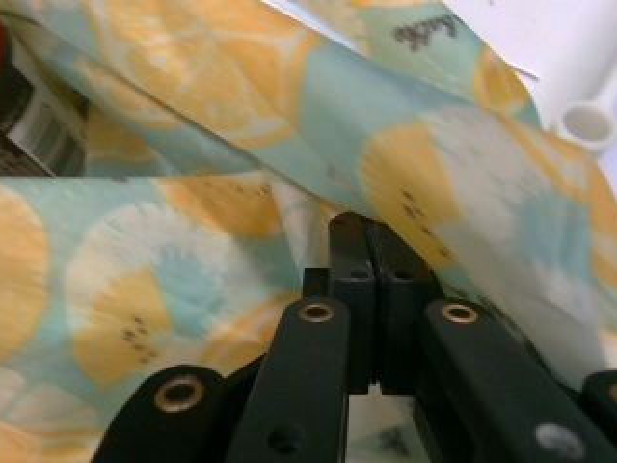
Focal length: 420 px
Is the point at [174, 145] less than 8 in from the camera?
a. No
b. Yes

b. Yes

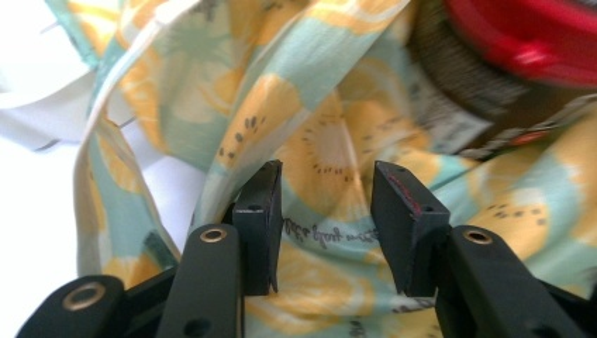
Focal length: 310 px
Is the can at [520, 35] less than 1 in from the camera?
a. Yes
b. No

b. No

